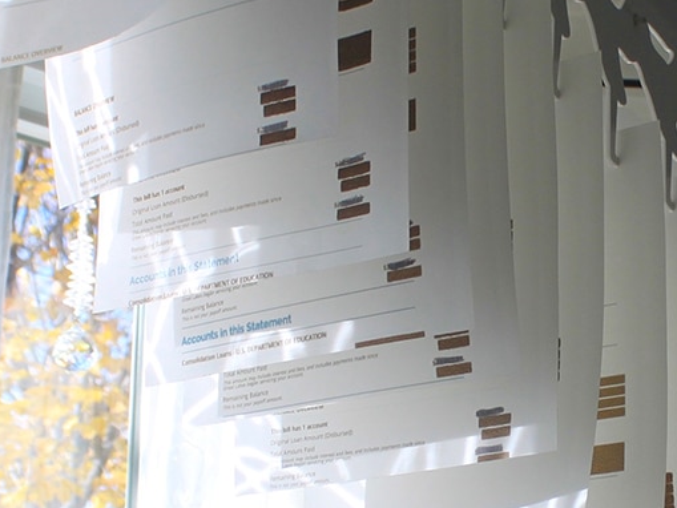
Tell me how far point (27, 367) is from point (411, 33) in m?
1.45

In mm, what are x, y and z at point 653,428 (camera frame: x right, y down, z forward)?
(178, 98, 1007)

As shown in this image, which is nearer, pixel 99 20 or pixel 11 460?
pixel 99 20

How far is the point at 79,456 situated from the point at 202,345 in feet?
4.68

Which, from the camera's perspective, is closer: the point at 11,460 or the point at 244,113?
the point at 244,113

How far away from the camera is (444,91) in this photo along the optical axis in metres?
0.90

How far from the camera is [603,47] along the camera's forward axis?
103 centimetres

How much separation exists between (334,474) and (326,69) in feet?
0.76

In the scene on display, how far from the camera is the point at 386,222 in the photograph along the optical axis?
0.83 metres

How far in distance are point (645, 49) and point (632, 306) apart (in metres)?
0.15

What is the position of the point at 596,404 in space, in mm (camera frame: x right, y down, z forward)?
(140, 82, 972)

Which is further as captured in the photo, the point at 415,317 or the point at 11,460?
the point at 11,460

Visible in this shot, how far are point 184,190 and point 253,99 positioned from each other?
0.08 m

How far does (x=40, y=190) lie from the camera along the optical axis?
2.37 metres

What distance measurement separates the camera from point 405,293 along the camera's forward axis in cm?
87

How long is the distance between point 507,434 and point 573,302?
0.12 m

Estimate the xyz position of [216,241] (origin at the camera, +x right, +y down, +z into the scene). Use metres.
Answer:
(-0.06, -0.01, 0.88)

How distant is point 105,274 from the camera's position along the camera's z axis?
943 millimetres

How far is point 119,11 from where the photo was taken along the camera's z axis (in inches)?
31.9

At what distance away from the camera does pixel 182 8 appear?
0.86m

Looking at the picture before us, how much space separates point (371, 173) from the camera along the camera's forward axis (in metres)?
0.83
